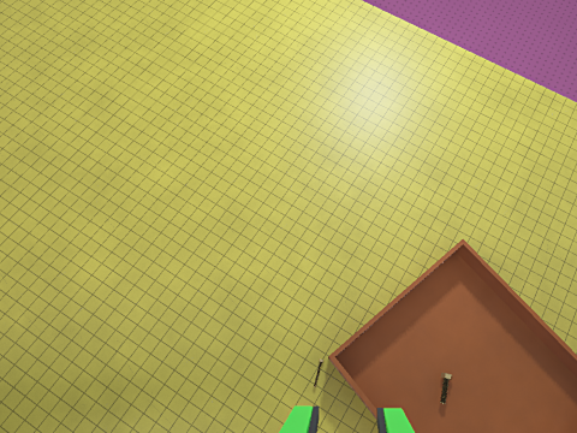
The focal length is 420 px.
Q: Work out how much the end effector should move sideways and vertically to point at the point at (116, 227). Answer in a sentence.
A: Correction is 246 mm to the left and 47 mm up.
Q: lateral offset of the bolt at pixel (445, 386) from the end effector's fingertips. Tell me briefly.
A: Just about 88 mm to the right.
Q: The tray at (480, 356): nearer than 410 mm to the end effector's fingertips? True or false?
A: true
Q: how far should the hand go to the side and up or down to be in front of the point at (298, 267)
Answer in a sentence.
A: Move 54 mm to the left and 7 mm up to align with the point at (298, 267).
Q: Along the viewing direction, how far away is the bolt at pixel (445, 386)? Answer in a sentence.
A: I'd say 392 mm.
Q: Do you know how far the fingertips are from the point at (366, 316)? Answer in a sentence.
A: It measures 278 mm.
